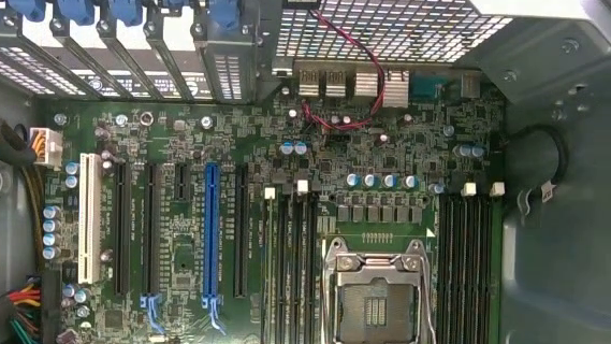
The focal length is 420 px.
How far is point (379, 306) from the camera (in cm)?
30.0
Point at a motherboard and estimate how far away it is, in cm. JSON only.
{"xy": [226, 238], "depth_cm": 29.9}
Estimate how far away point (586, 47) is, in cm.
18.4
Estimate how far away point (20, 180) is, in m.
0.277
